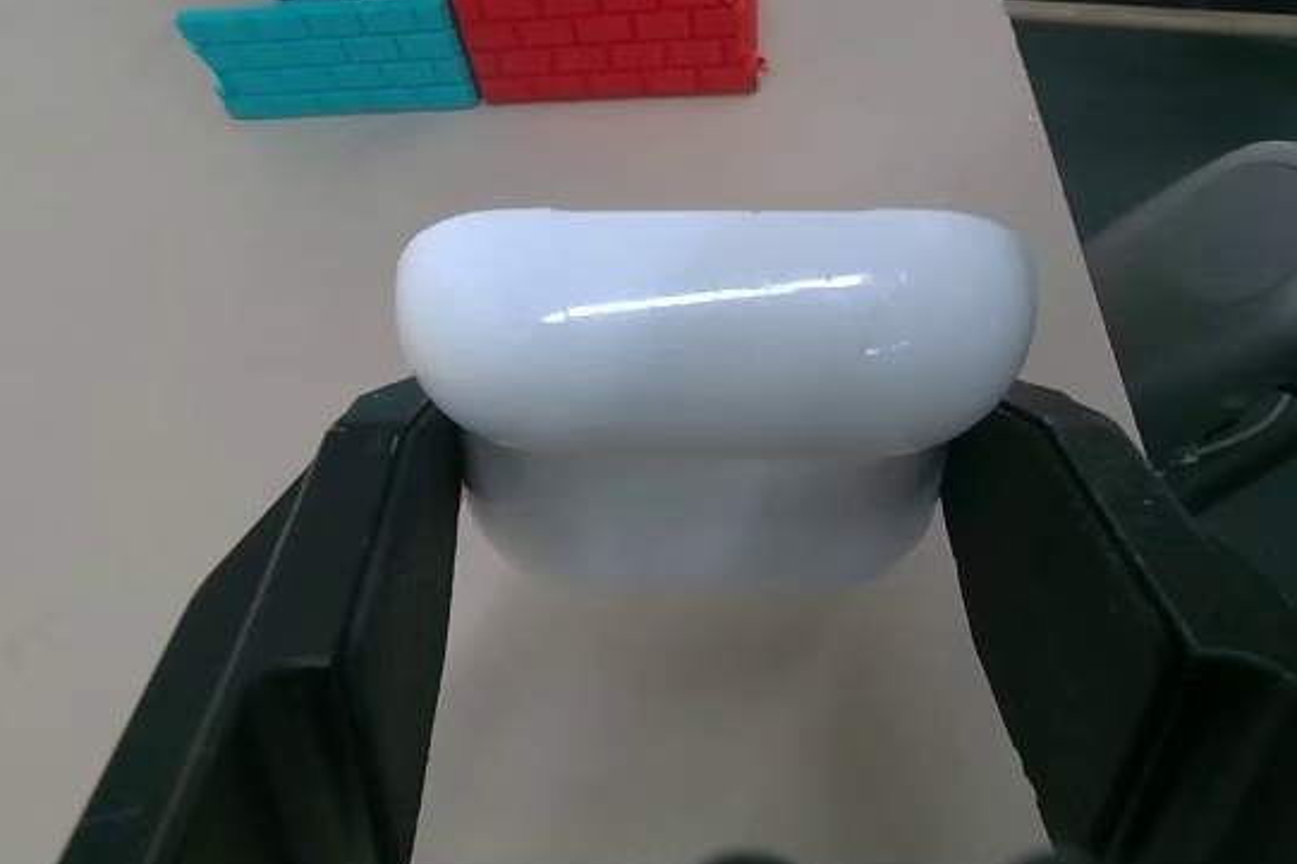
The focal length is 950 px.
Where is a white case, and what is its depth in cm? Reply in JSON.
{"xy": [716, 381], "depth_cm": 7.3}
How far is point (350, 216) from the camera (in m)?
0.225
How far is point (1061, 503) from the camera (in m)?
0.074
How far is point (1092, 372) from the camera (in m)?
0.171
